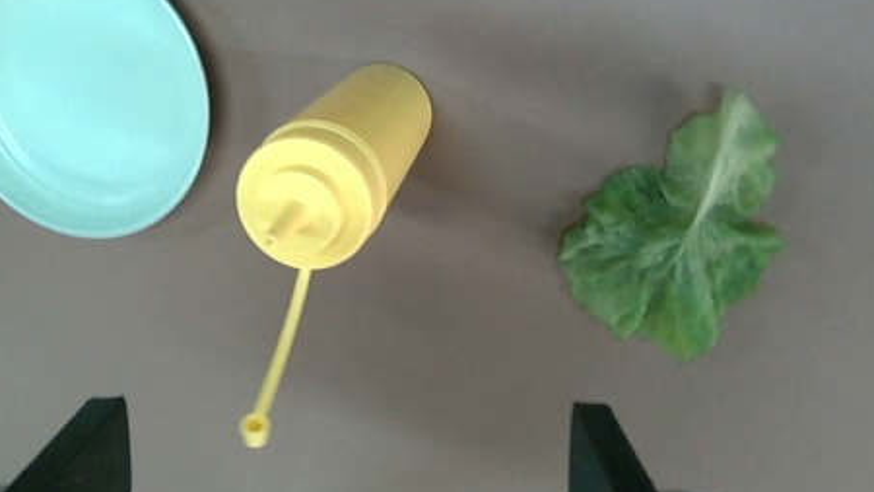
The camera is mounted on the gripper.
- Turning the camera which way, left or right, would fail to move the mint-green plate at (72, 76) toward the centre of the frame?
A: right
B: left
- A
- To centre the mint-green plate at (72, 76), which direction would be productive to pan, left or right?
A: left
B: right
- A
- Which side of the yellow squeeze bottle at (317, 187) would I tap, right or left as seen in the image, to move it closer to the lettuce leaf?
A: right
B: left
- B
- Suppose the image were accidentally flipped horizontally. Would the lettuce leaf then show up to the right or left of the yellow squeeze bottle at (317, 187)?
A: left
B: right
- A
